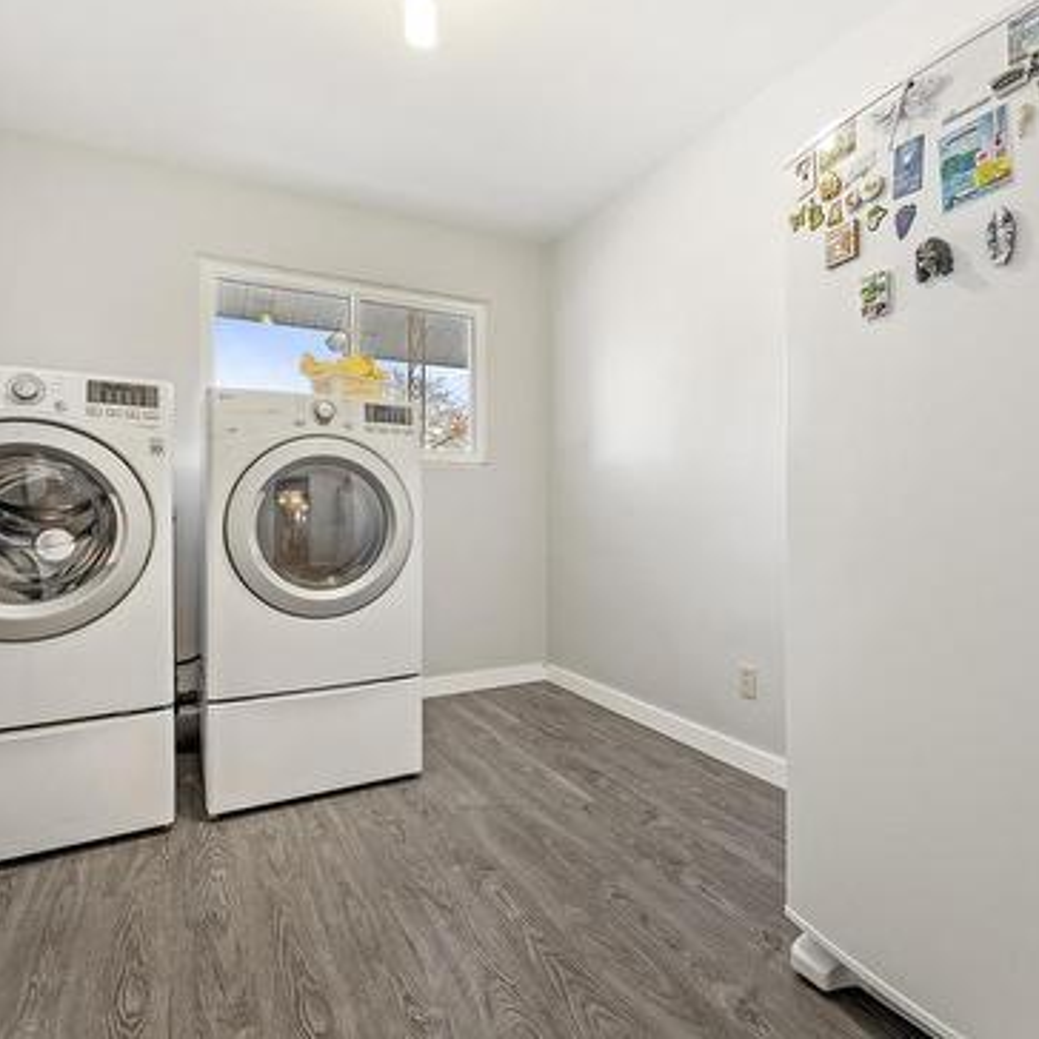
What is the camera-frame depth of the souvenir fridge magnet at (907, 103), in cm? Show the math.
Edge pixels: (875, 126), (949, 75)
True span across the line of sight ≈ 14.5 cm
Span in pixels = sqrt((949 - 875)^2 + (126 - 75)^2) = 90 px
Focal length ≈ 650 px
Distance = focal length * true span / span in pixels = 650 * 14.5 / 90 = 104.7 cm
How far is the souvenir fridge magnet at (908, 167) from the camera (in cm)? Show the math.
Edge pixels: (909, 138), (907, 196)
True span across the line of sight ≈ 9.5 cm
Span in pixels = sqrt((909 - 907)^2 + (196 - 138)^2) = 58 px
Distance = focal length * true span / span in pixels = 650 * 9.5 / 58 = 106.5 cm
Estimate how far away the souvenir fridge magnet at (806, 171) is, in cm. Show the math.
Edge pixels: (800, 154), (811, 194)
True span across the line of sight ≈ 8.1 cm
Span in pixels = sqrt((811 - 800)^2 + (194 - 154)^2) = 41 px
Distance = focal length * true span / span in pixels = 650 * 8.1 / 41 = 128.4 cm
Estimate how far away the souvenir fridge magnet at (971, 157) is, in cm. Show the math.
Edge pixels: (1005, 104), (943, 210)
True span across the line of sight ≈ 18.0 cm
Span in pixels = sqrt((1005 - 943)^2 + (210 - 104)^2) = 123 px
Distance = focal length * true span / span in pixels = 650 * 18.0 / 123 = 95.1 cm
